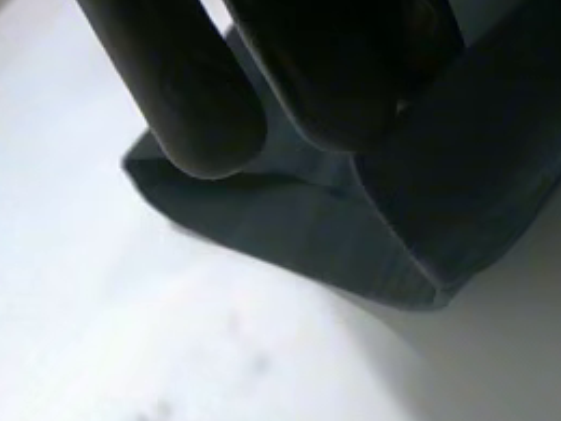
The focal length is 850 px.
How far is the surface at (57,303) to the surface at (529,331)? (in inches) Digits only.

8.8

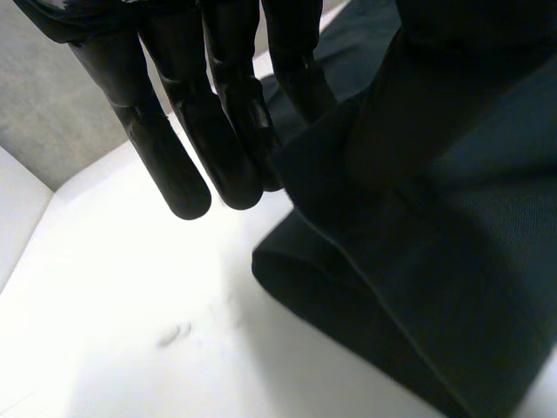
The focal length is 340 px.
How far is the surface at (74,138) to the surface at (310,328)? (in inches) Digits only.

26.7

